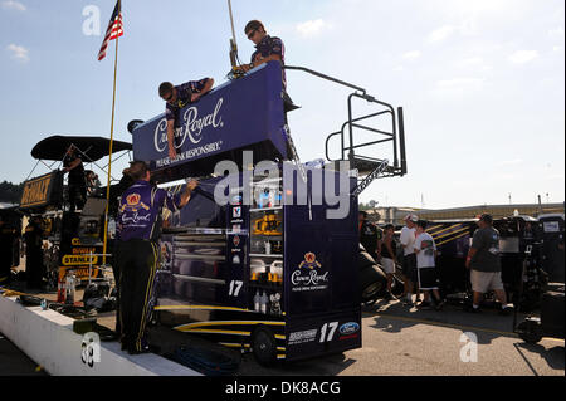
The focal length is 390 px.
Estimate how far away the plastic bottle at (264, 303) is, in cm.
449.8
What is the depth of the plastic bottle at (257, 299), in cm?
458.2
